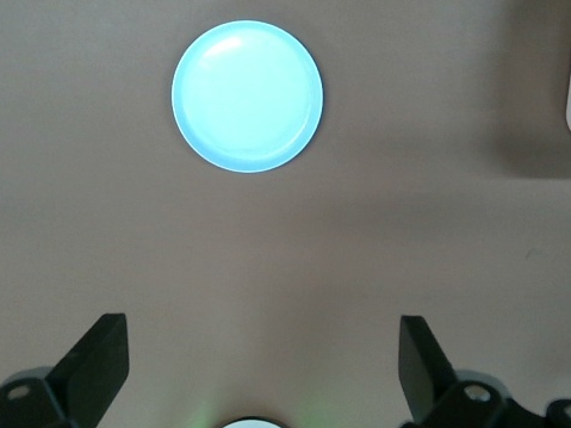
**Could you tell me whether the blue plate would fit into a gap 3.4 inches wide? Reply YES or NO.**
NO

